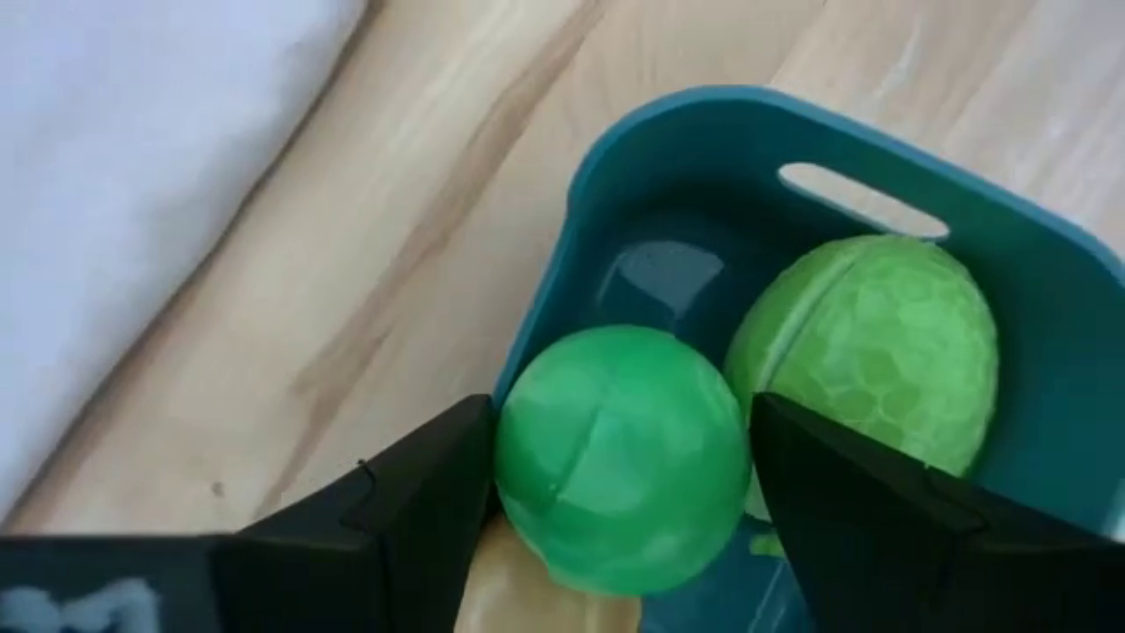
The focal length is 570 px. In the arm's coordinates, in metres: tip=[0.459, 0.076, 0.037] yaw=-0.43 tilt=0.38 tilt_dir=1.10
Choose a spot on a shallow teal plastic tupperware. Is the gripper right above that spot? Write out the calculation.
Shallow teal plastic tupperware: pixel (689, 225)
Going straight down, the gripper lands at: (619, 414)
Error right in the picture ≈ 0.019 m
Error up in the picture ≈ 0.041 m
Picture right, in the arm's axes = (cos(yaw), sin(yaw)) = (cos(-0.43), sin(-0.43)) = (0.909, -0.417)
Picture up, in the arm's axes = (-sin(yaw), cos(yaw)) = (0.417, 0.909)
Move = error right · picture right + error up · picture up = 0.019 · (0.909, -0.417) + 0.041 · (0.417, 0.909) = (0.034, 0.029) m
New position = tip + move = (0.459, 0.076) + (0.034, 0.029) = (0.493, 0.105) m
Length of the move = √(0.034² + 0.029²) = 0.045 m
Lined up (within 0.02 m)? 0.045 ≥ 0.02, so no
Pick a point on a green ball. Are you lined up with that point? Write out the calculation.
Green ball: pixel (623, 456)
Going straight down, the gripper lands at: (619, 414)
Error right in the picture ≈ -0.003 m
Error up in the picture ≈ -0.001 m
Picture right, in the arm's axes = (cos(yaw), sin(yaw)) = (cos(-0.43), sin(-0.43)) = (0.909, -0.417)
Picture up, in the arm's axes = (-sin(yaw), cos(yaw)) = (0.417, 0.909)
Move = error right · picture right + error up · picture up = -0.003 · (0.909, -0.417) + (-0.001) · (0.417, 0.909) = (-0.003, 0.000) m
New position = tip + move = (0.459, 0.076) + (-0.003, 0.000) = (0.456, 0.076) m
Length of the move = √((-0.003)² + 0.000²) = 0.003 m
Lined up (within 0.02 m)? 0.003 < 0.02, so yes
